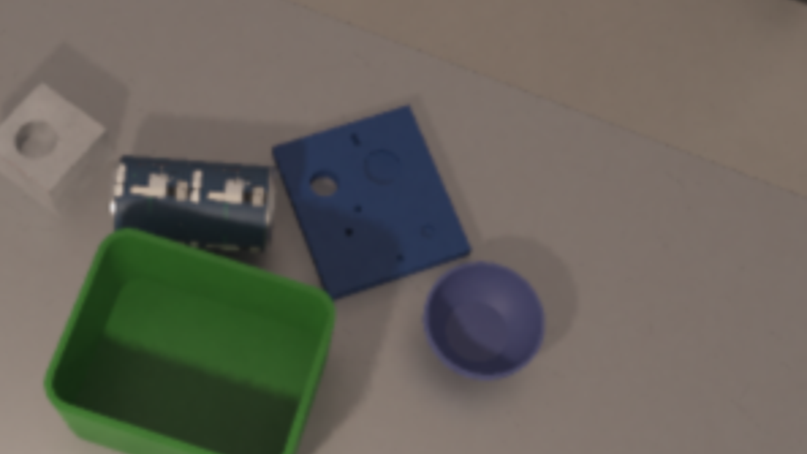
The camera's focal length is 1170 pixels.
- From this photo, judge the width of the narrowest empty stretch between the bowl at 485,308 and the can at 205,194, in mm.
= 122
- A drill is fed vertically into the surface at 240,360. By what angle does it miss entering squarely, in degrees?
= 0
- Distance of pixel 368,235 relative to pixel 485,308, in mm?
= 106
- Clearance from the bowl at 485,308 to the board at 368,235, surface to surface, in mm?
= 20
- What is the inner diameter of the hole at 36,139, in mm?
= 33
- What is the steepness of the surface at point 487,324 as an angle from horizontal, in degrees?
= 1
